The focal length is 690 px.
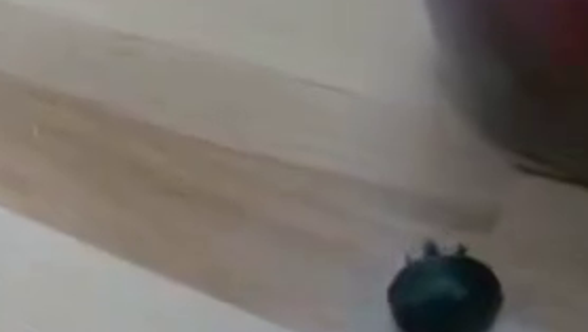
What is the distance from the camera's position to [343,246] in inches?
4.39

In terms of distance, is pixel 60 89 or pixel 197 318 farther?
pixel 60 89

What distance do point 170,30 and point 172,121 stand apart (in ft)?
0.06

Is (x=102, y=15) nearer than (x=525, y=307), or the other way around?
(x=525, y=307)

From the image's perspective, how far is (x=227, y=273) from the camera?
0.371 feet

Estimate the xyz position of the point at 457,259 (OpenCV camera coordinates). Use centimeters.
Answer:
(2.3, 1.4, 10.4)

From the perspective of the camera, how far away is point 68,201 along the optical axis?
12.3 centimetres

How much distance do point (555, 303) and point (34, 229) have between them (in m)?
0.09

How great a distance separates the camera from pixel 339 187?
11.5cm

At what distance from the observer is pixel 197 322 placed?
0.364 ft

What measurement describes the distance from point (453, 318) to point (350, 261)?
0.02 metres

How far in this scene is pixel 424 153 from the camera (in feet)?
0.38

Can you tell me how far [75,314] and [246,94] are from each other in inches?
1.94

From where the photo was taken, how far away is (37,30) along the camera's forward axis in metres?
0.14

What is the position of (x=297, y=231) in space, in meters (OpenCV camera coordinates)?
(0.000, 0.011, 0.114)

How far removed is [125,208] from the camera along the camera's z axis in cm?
12.1

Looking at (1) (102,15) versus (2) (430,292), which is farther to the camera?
(1) (102,15)

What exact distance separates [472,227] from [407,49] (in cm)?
3.2

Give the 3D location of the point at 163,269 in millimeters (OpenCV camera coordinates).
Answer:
(-22, 18, 115)

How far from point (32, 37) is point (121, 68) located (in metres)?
0.02

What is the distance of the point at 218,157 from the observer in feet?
0.40
